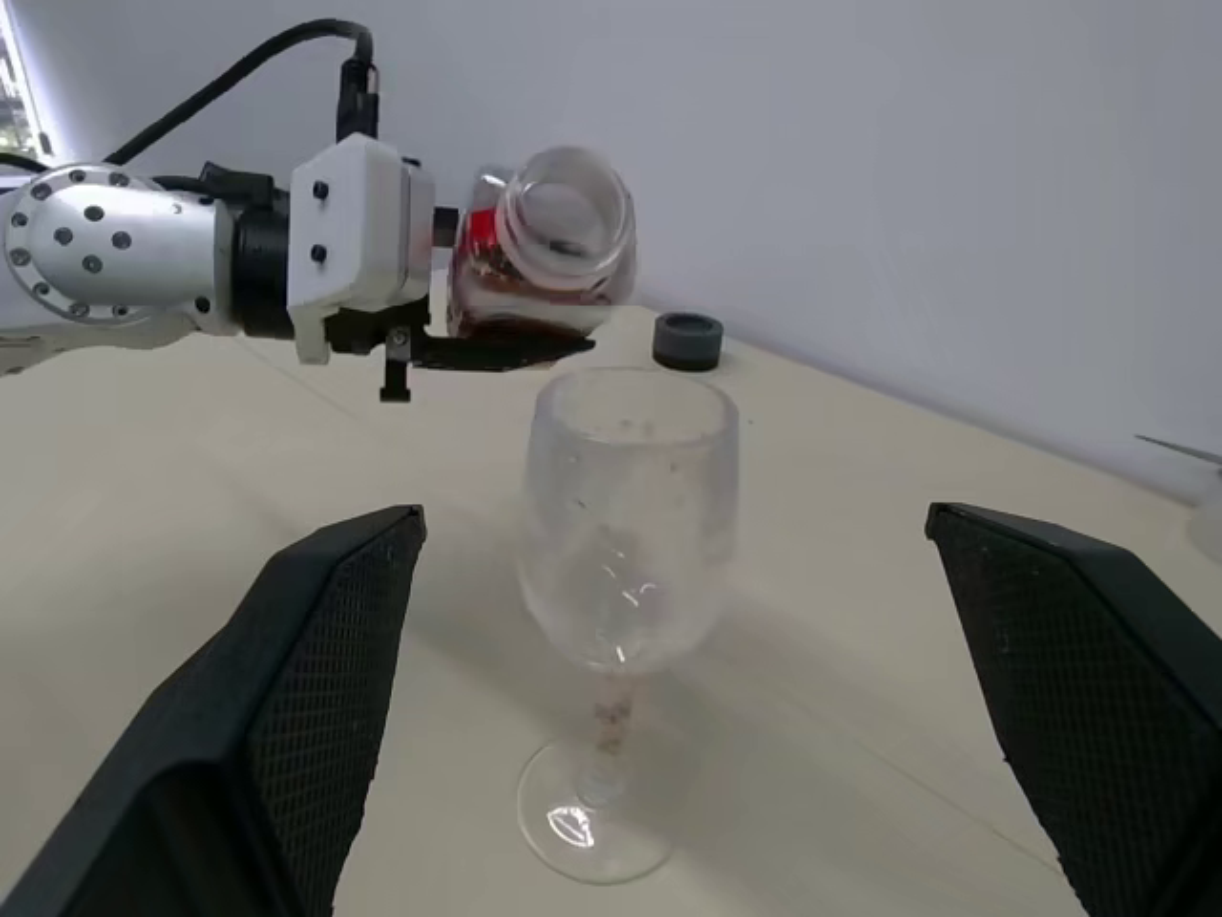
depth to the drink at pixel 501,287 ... 25 centimeters
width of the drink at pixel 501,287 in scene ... 6 centimeters
